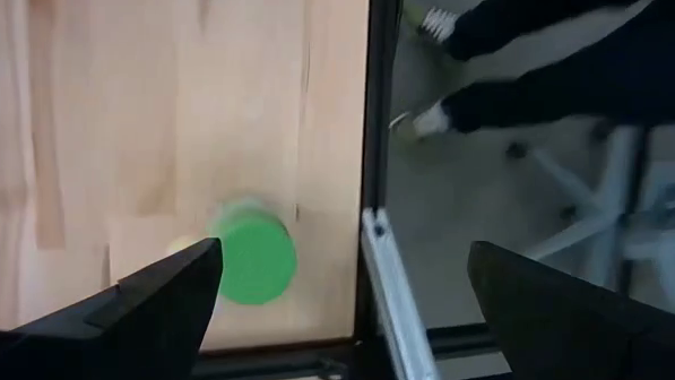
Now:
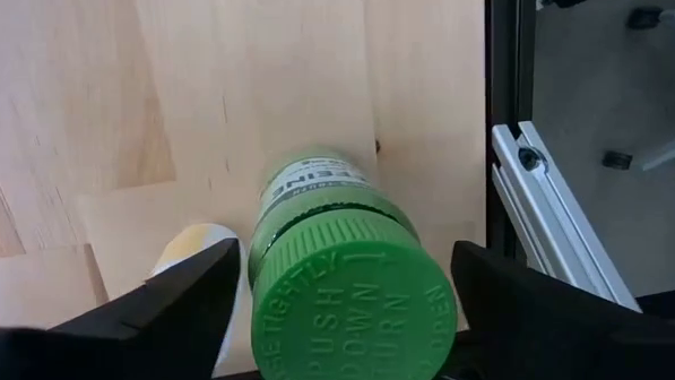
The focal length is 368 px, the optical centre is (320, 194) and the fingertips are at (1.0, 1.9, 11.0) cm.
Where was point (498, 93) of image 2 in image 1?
[368, 185]
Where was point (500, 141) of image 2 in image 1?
[366, 218]
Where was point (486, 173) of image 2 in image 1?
[358, 236]
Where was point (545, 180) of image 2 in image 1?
[386, 245]
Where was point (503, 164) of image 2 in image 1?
[366, 232]
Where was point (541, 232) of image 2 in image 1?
[380, 280]
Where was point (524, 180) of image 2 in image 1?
[375, 244]
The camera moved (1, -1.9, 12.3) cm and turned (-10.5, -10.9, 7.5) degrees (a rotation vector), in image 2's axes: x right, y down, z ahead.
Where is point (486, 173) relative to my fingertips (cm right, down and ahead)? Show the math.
Match in image 1: (358, 236)
Lens distortion: small
Corrected for the turn = (358, 236) rotated by (10.5, 10.9, -7.5) degrees = (432, 158)
Disparity in x = 432 - 486 = -54 px
Pixels from centre = 432 - 320 = 112 px
Depth = (focal length × move right - pixels from centre × move ahead) / disparity = (368 × 1 - 112 × 12.3) / (-54) = (368 - 1377.6) / (-54) = -1009.6 / (-54) = 18.7 cm
Right of the camera = (x - centre x) × depth / focal length = (486 - 320) × 18.7 / 368 = 8.4 cm
Down from the camera = (y - centre y) × depth / focal length = (173 - 194) × 18.7 / 368 = -1.1 cm
From the fingertips = (right, down, depth) - fingertips = (8.4, -1.1, 18.7) - (1.0, 1.9, 11.0) = (7.4, -3.0, 7.7) cm
Is that point where the fingertips would close? no
